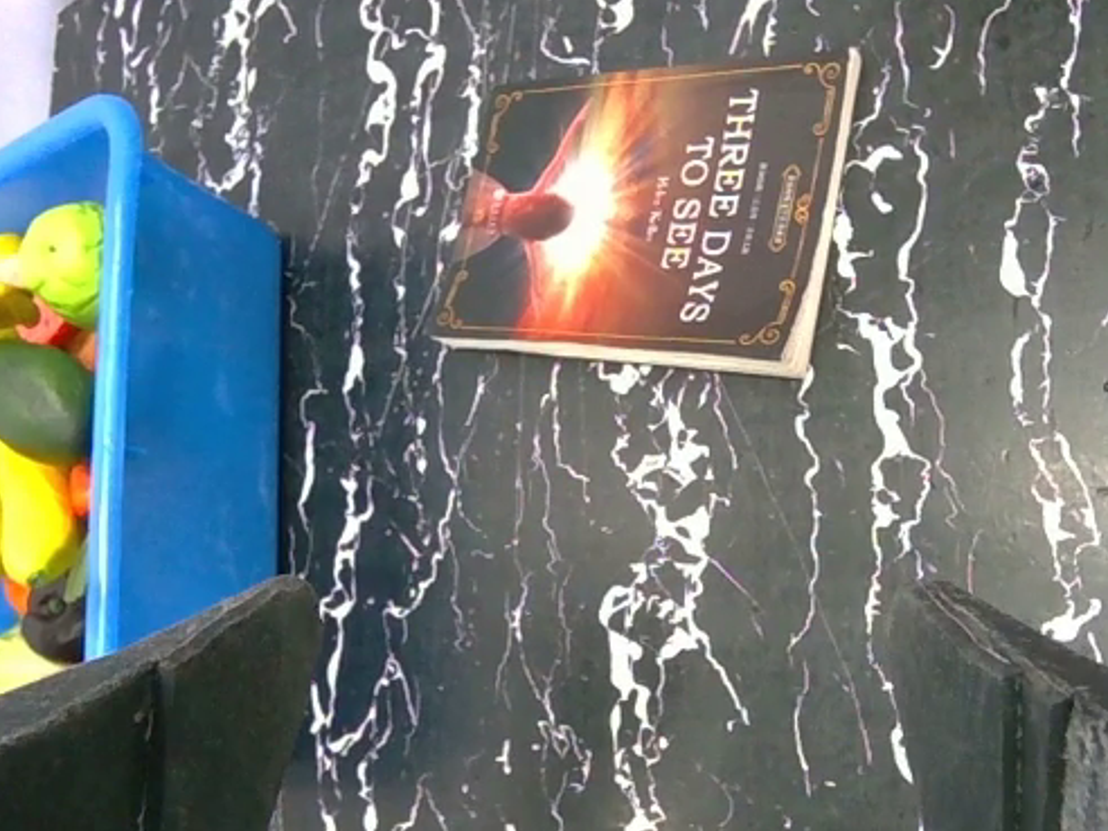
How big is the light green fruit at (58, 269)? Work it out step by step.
Actual size ≈ 5.4 cm
Edge pixels: (55, 310), (63, 206)
Size in the image = sqrt((63 - 55)^2 + (310 - 206)^2) = 104 px
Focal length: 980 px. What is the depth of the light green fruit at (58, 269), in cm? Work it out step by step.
Distance from the camera = focal length * actual size / size in the image = 980 * 5.4 / 104 = 50.9 cm
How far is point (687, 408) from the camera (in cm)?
44.9
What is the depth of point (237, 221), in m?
0.57
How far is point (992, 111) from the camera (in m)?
0.39
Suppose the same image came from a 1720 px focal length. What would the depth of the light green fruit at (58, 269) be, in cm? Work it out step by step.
Distance from the camera = focal length * actual size / size in the image = 1720 * 5.4 / 104 = 89.3 cm
